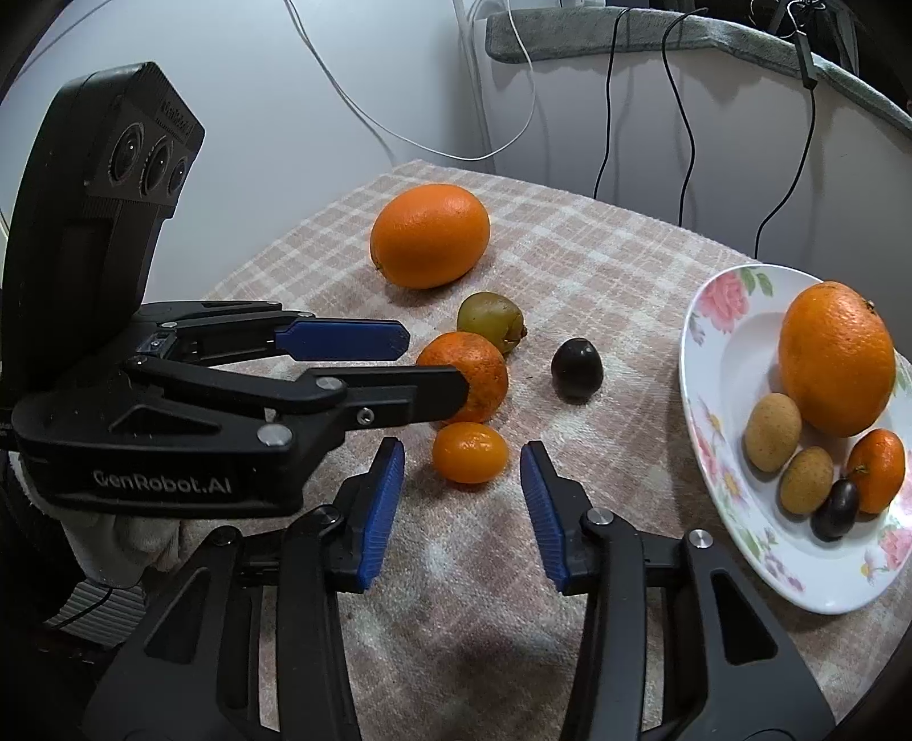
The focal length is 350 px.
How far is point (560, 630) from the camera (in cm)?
9.1
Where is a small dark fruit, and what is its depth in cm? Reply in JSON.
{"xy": [577, 374], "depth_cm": 14.3}
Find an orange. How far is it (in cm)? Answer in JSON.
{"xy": [432, 232], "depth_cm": 18.8}
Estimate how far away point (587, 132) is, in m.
0.38
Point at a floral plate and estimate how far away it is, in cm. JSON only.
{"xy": [729, 338], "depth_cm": 13.1}
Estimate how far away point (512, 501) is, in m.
0.13
